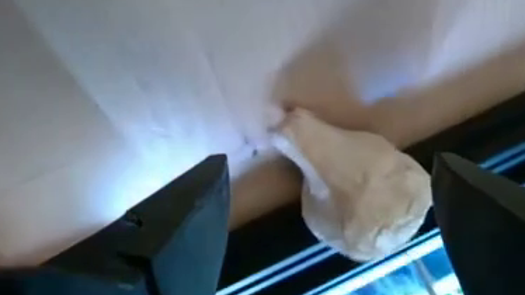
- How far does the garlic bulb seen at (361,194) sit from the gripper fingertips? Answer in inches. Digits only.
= 1.5
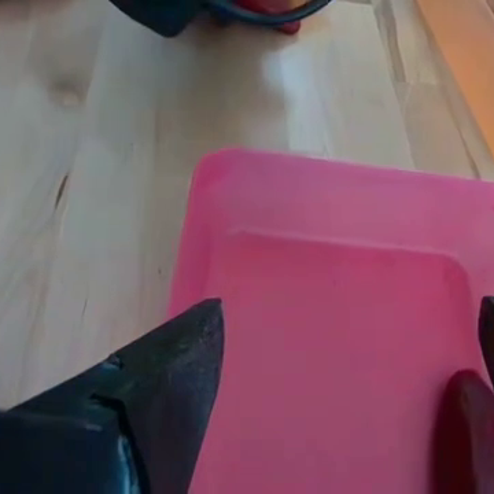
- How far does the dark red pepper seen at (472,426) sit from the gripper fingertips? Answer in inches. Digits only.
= 5.8
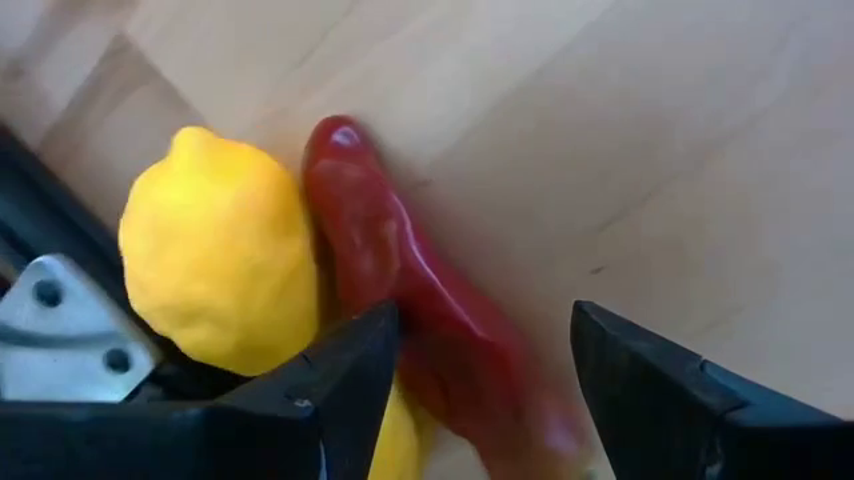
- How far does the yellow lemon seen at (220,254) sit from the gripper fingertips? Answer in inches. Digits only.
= 2.6
